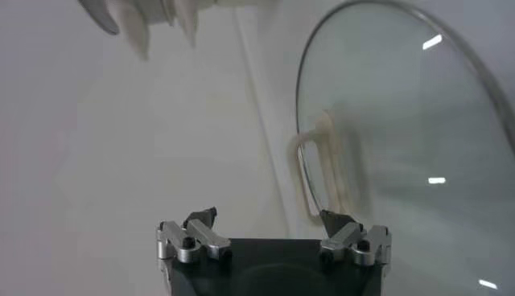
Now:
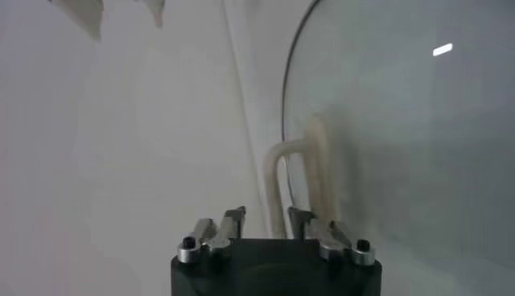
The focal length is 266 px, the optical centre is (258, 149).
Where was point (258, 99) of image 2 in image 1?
[273, 100]
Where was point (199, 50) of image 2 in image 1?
[214, 59]
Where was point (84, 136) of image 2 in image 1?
[117, 143]
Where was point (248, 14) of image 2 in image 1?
[260, 27]
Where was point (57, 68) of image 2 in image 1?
[91, 85]
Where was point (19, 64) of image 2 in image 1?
[60, 84]
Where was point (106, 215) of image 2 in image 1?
[141, 213]
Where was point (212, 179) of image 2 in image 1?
[234, 176]
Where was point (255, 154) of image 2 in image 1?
[271, 150]
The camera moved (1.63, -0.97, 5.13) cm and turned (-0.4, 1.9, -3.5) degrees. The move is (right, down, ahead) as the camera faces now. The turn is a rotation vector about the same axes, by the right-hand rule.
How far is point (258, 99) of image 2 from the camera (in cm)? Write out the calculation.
In image 1: (273, 100)
Lens distortion: small
Without the rotation = (273, 100) rotated by (0.4, -1.9, 3.5) degrees = (267, 99)
Disparity in x = 267 - 258 = 9 px, too small to triangulate
Depth ~ 42.8 cm
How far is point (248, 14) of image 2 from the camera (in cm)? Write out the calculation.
In image 1: (260, 27)
Lens distortion: small
Without the rotation = (260, 27) rotated by (0.4, -1.9, 3.5) degrees = (259, 25)
Disparity in x = 259 - 248 = 11 px
Pixels from centre = 259 - 258 = 1 px
Depth = (focal length * move right - pixels from centre * move ahead) / disparity = (266 * 1.63 - 1 * 5.13) / 11 = (433.58 - 5.13) / 11 = 428.45 / 11 = 38.9 cm
